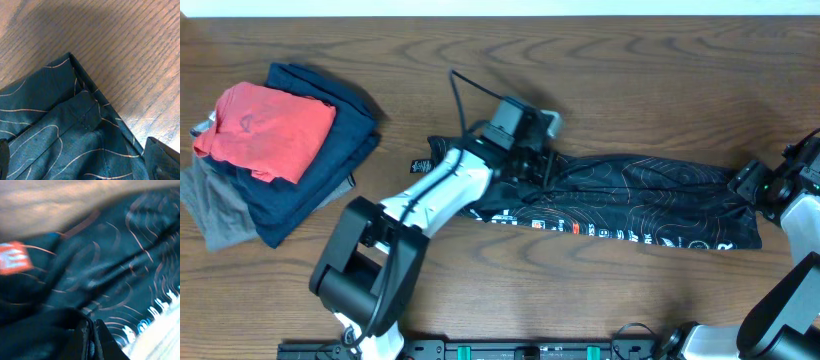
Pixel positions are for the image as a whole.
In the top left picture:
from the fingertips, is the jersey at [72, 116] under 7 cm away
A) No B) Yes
B) Yes
